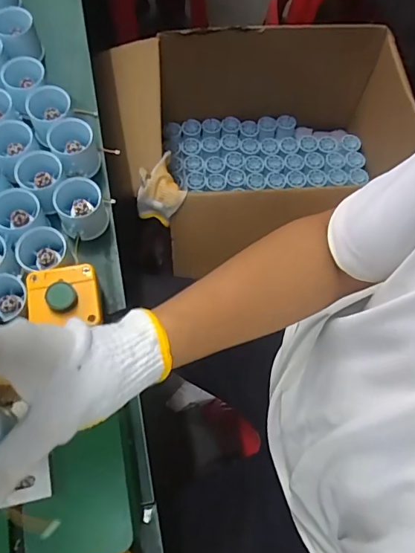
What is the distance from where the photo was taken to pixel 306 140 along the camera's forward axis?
136.2 cm

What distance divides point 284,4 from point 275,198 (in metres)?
1.42

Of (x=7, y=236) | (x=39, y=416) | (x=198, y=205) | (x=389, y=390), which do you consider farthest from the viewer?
(x=198, y=205)

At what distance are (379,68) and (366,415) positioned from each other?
1.17 metres

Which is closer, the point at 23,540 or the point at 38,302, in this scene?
the point at 23,540

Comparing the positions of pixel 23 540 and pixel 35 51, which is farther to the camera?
pixel 35 51

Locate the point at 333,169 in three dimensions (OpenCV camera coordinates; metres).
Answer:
(0.365, -0.308, 1.325)

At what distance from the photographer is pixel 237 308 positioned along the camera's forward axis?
0.40 meters

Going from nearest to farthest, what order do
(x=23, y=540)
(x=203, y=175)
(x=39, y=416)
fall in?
(x=39, y=416)
(x=23, y=540)
(x=203, y=175)

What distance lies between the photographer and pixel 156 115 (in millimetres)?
1170

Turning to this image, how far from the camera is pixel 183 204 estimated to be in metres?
0.91

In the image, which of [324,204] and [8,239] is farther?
[324,204]

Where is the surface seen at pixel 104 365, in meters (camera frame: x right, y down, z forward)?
(-0.069, 0.060, 0.300)

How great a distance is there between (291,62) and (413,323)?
1082mm

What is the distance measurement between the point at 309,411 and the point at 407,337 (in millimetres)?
198

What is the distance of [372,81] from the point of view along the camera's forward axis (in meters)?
1.28

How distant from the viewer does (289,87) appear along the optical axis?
4.207 feet

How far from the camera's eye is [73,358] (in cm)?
29.1

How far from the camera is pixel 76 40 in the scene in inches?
33.01

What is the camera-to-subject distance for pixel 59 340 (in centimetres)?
30.3

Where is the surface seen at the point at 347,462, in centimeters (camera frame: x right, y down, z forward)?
(12.1, 16.2, 39.0)

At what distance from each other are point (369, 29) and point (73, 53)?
742 mm

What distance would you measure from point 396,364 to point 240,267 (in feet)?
0.48
